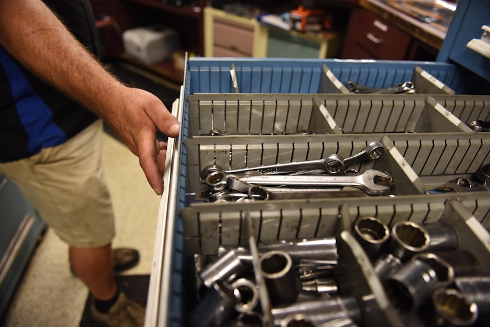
Judging from the image, the chrome socket near [306, 249] is about 0.078 m long.
Of the chrome socket near [306, 249] and the open-end wrench near [310, 181], the more distant from the viewpoint is the open-end wrench.
End to end, the open-end wrench near [310, 181] spans about 0.223 m.
